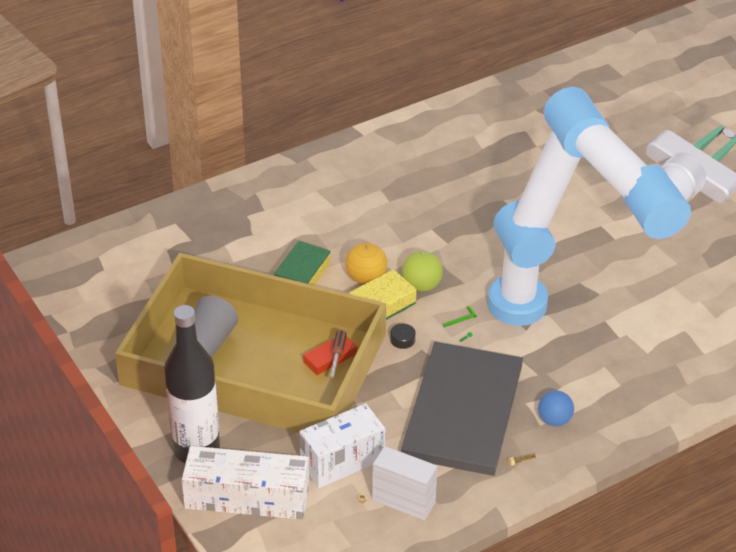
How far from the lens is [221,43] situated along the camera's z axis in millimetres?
3745

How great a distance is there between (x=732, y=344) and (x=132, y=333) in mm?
1018

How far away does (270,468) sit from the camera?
2.56m

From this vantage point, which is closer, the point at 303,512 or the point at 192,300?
the point at 303,512

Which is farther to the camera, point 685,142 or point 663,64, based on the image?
point 663,64

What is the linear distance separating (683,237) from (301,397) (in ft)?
2.62

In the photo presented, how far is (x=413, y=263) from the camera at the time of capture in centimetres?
291.2

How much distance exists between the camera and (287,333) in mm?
2866

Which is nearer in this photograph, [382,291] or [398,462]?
[398,462]

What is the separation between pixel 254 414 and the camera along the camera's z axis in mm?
2711

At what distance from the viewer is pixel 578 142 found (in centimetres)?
264.1

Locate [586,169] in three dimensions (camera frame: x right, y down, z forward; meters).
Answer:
(0.418, -0.205, 3.205)

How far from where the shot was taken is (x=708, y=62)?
11.367ft

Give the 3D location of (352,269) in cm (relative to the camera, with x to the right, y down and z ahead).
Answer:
(-2.8, -1.1, 292.6)

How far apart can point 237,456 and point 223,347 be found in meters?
0.31

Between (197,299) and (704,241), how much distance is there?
92.9cm

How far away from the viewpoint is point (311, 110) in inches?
176.76

